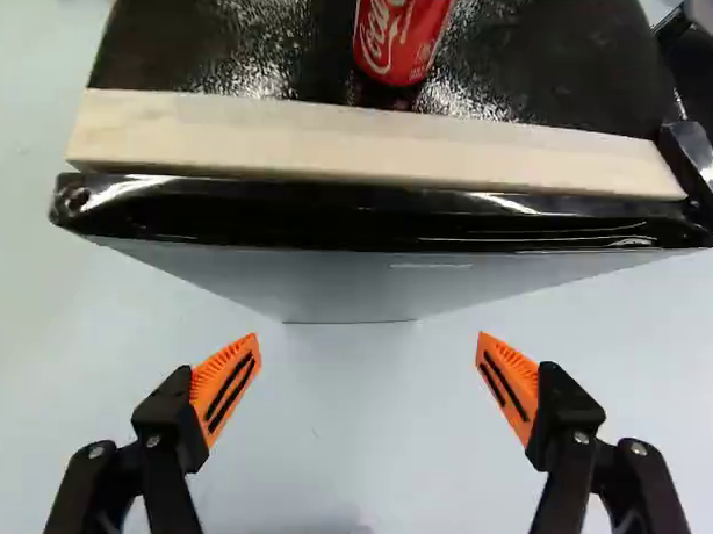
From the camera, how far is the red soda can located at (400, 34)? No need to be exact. 16 centimetres
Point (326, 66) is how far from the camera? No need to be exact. 19 centimetres
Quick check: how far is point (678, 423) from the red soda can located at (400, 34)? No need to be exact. 167 centimetres
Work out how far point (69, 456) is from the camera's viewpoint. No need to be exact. 74 centimetres
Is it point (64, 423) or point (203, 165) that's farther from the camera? Point (64, 423)
